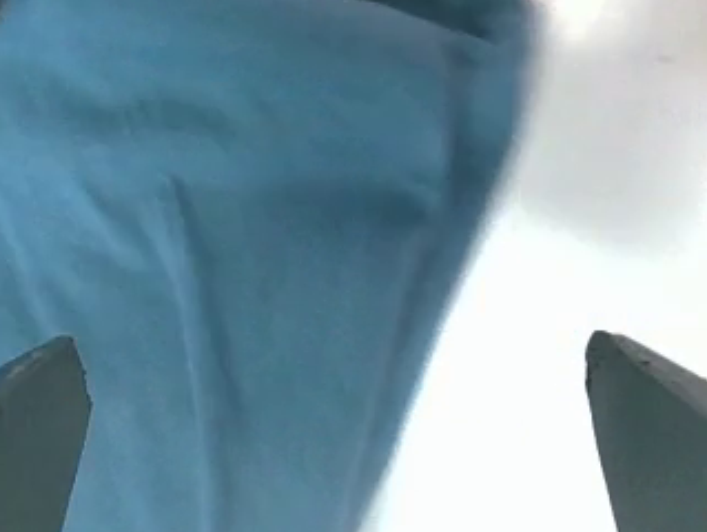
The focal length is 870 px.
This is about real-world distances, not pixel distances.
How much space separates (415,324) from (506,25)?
2.99 inches

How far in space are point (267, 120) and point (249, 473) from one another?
0.325ft

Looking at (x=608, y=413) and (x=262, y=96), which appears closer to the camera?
(x=608, y=413)

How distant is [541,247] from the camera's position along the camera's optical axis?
209 mm

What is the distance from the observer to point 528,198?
207 mm

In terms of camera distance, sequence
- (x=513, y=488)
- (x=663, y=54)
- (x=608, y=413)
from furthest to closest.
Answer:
(x=513, y=488) > (x=663, y=54) > (x=608, y=413)

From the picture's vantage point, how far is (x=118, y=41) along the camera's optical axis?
219 millimetres

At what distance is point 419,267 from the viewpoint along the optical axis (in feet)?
0.707

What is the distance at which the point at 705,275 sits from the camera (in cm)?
20.0

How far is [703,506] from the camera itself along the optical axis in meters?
0.103

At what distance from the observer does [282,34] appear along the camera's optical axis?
0.205m

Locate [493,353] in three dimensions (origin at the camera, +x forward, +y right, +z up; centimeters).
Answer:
(21.9, 3.5, -2.2)

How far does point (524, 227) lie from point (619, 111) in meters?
0.034

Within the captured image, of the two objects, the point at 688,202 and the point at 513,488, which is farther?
the point at 513,488

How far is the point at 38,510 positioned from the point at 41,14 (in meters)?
0.145

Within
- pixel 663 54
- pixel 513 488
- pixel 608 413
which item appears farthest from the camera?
pixel 513 488

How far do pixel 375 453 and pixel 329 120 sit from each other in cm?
9.0

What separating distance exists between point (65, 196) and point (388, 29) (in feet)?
0.336

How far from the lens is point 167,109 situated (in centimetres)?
22.2

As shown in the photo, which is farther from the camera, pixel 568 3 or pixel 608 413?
pixel 568 3

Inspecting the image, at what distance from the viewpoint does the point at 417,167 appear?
20.7 cm

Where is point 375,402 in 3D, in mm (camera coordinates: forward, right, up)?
(228, 6, -36)

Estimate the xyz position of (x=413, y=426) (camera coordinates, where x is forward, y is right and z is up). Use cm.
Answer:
(23.1, 1.6, -4.3)
